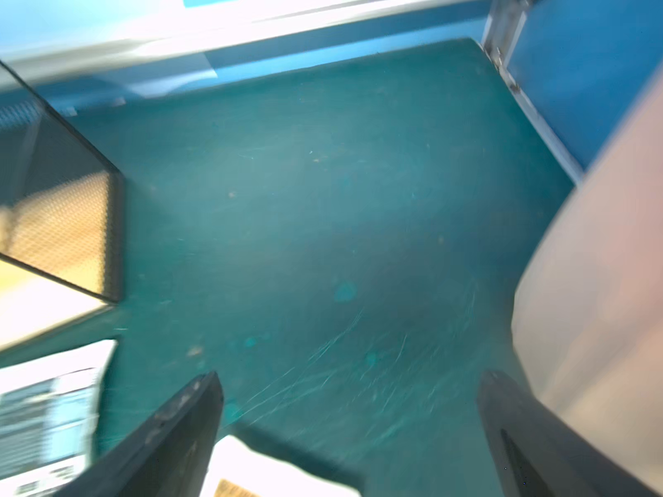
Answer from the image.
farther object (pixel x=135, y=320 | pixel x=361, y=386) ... pixel x=135, y=320
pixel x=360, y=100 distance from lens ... 36.0 centimetres
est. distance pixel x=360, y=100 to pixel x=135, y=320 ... 33.7 centimetres
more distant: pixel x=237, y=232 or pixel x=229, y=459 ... pixel x=237, y=232
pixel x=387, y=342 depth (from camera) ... 22.5 centimetres
